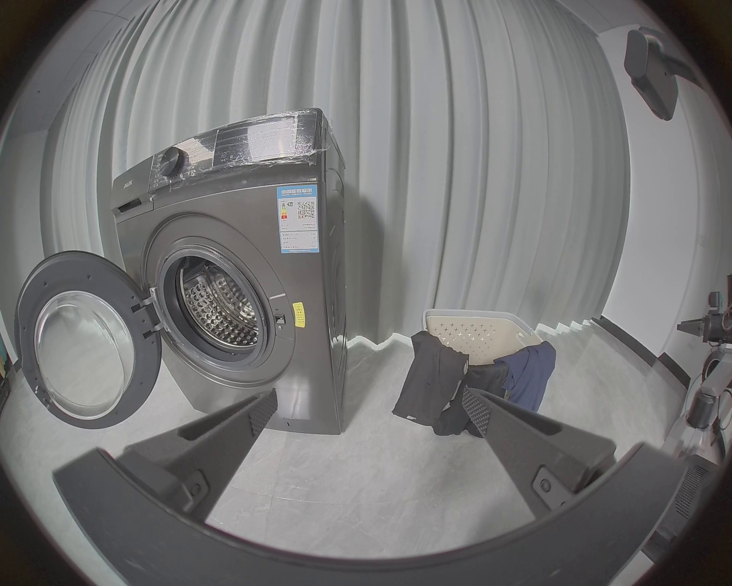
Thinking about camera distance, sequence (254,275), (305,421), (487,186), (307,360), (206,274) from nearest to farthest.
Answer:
(254,275), (307,360), (305,421), (206,274), (487,186)

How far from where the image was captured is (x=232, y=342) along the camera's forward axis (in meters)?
0.53

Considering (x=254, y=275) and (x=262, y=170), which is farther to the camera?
(x=254, y=275)

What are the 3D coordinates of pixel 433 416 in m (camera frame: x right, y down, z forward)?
(0.184, 0.334, 0.467)

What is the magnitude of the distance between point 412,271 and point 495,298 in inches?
19.62

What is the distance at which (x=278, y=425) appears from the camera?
1.779ft

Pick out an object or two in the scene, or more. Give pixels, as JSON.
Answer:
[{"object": "washing machine", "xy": [252, 306]}]

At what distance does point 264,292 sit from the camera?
0.36m

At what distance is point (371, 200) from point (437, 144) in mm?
374

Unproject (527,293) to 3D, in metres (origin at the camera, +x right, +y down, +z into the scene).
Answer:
(1.026, 0.010, 1.044)

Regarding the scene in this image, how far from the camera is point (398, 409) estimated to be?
55.6 cm

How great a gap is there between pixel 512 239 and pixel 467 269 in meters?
0.35

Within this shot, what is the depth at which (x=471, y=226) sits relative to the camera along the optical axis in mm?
811

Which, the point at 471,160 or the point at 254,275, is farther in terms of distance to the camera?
the point at 471,160

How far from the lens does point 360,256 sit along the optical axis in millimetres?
907

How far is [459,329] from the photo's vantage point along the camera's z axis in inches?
27.09

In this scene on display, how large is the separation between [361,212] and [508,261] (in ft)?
2.74

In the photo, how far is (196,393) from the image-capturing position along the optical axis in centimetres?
50.3
